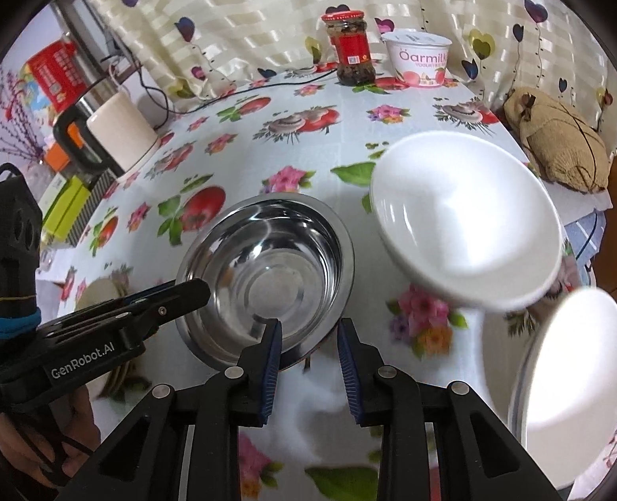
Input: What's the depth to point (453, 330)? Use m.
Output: That's 0.133 metres.
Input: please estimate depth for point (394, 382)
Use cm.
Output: Roughly 6.7 centimetres.
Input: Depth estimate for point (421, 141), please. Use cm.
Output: Close to 12.4 centimetres.
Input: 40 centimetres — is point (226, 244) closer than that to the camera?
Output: Yes.
